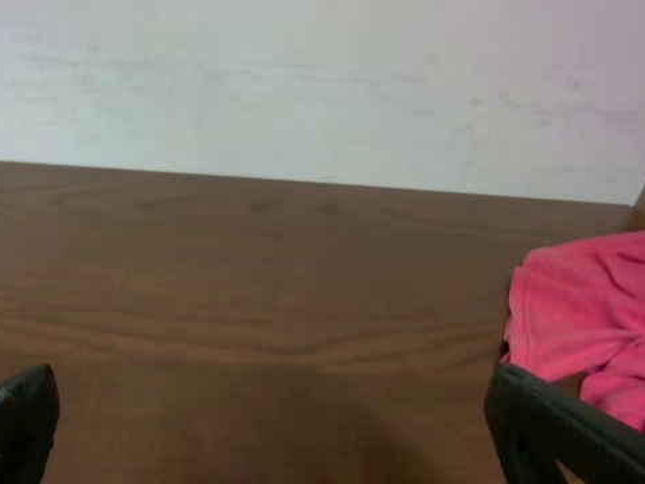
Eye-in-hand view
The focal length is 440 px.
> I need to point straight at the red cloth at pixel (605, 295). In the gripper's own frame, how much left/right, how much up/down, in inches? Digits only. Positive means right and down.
(11.8, 5.3)
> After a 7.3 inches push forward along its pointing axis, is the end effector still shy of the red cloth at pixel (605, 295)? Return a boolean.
True
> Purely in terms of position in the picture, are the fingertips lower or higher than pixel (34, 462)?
Higher
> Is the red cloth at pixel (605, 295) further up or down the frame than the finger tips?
Up
